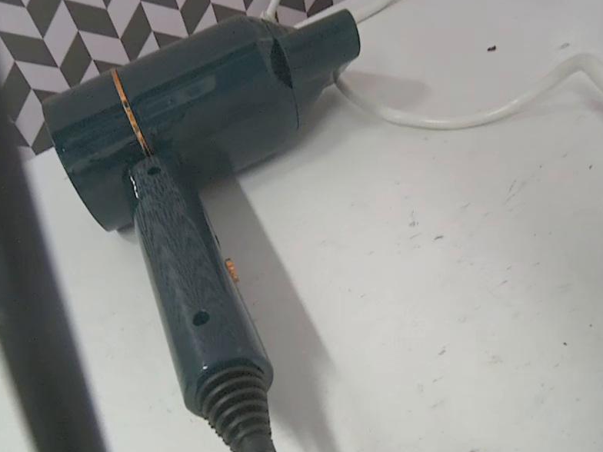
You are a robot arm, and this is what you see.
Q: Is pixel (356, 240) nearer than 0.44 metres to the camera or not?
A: yep
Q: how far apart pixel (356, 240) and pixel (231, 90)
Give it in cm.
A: 9.4 centimetres
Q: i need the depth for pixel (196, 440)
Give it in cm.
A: 19.6 centimetres
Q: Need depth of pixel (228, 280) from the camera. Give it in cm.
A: 19.3 centimetres
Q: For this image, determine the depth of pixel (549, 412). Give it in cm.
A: 18.1 centimetres
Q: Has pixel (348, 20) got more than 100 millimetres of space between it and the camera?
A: yep
